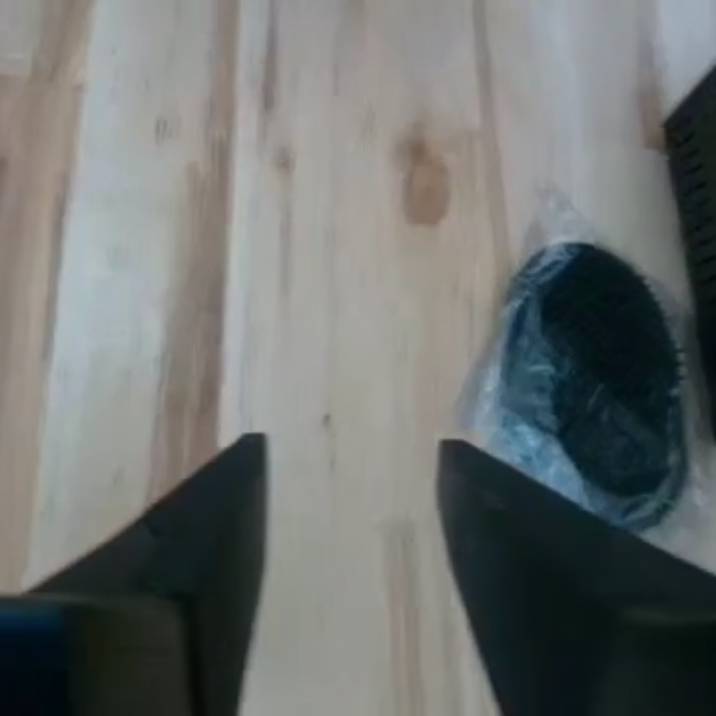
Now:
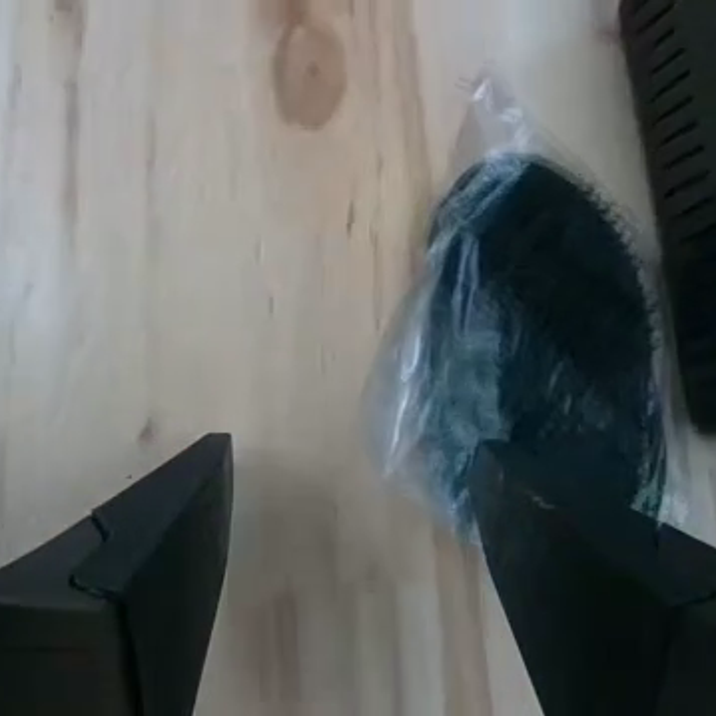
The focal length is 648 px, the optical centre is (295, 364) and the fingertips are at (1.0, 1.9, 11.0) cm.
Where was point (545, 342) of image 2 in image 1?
[588, 372]
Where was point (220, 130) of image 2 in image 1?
[370, 232]
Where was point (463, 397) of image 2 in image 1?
[527, 406]
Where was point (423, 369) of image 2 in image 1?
[502, 386]
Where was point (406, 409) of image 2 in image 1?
[488, 411]
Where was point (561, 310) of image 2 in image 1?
[601, 350]
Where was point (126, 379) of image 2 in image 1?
[313, 391]
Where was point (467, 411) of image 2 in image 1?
[530, 415]
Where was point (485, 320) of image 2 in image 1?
[543, 356]
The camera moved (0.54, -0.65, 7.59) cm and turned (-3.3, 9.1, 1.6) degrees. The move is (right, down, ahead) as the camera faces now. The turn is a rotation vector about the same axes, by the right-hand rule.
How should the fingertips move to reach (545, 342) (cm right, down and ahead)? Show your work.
Same point in image 1: (588, 372)
Lens distortion: small
With the camera's turn undone = (588, 372) rotated by (3.3, -9.1, -1.6) degrees = (471, 329)
Shift in x = 471 - 545 = -74 px
Pixels from centre = 471 - 295 = 176 px
Depth = (focal length * move right - pixels from centre * move ahead) / shift = (648 * 0.54 - 176 * 7.59) / (-74) = (349.92 - 1335.84) / (-74) = -985.92 / (-74) = 13.3 cm
Right of the camera = (x - centre x) * depth / focal length = (545 - 295) * 13.3 / 648 = 5.1 cm
Down from the camera = (y - centre y) * depth / focal length = (342 - 364) * 13.3 / 648 = -0.5 cm
From the fingertips = (right, down, depth) - fingertips = (5.1, -0.5, 13.3) - (1.0, 1.9, 11.0) = (4.1, -2.4, 2.3) cm
Would the fingertips close on that exact spot? no
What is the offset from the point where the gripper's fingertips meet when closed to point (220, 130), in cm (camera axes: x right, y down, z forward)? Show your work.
Same point in image 1: (370, 232)
Lens distortion: small
With the camera's turn undone = (370, 232) rotated by (3.3, -9.1, -1.6) degrees = (263, 193)
Shift in y = 193 - 130 = 63 px
Pixels from centre = 193 - 364 = -171 px
Depth = (focal length * move down - pixels from centre * move ahead) / shift = (648 * (-0.65) - (-171) * 7.59) / 63 = (-421.2 - (-1297.89)) / 63 = 876.69 / 63 = 13.9 cm
Right of the camera = (x - centre x) * depth / focal length = (220 - 295) * 13.9 / 648 = -1.6 cm
Down from the camera = (y - centre y) * depth / focal length = (130 - 364) * 13.9 / 648 = -5.0 cm
From the fingertips = (right, down, depth) - fingertips = (-1.6, -5.0, 13.9) - (1.0, 1.9, 11.0) = (-2.6, -6.9, 2.9) cm
Would the fingertips close on that exact spot? no
